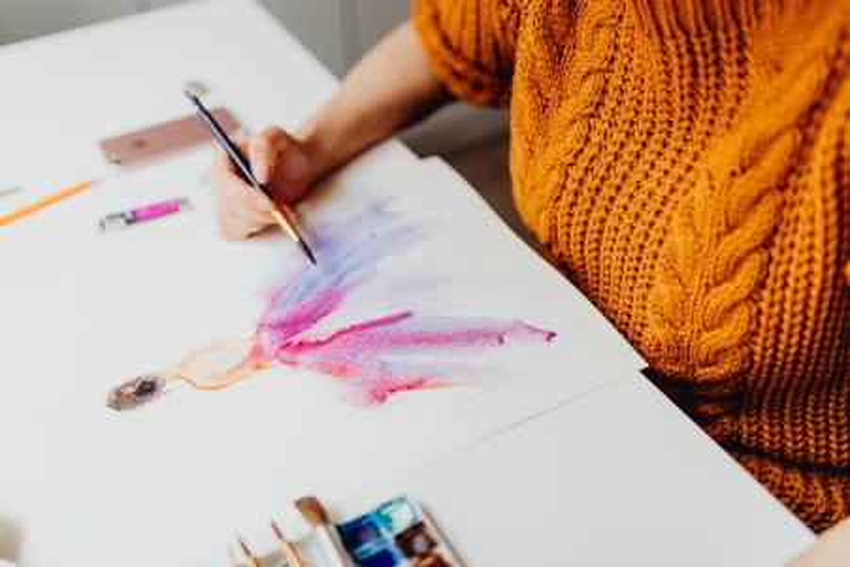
Input: Estimate the actual length of the second paintbrush at (251, 176).
Output: 0.6 feet
Input: Determine the length of the rose gold smartphone at (164, 140).
Output: 0.4 feet
Input: What depth would a depth sensor at the camera report for the pink marker at (142, 213)?
Output: 4.1 feet
Input: Measure the second paintbrush at (251, 176) to the pink marker at (142, 213), straight line.
Output: 0.3 feet
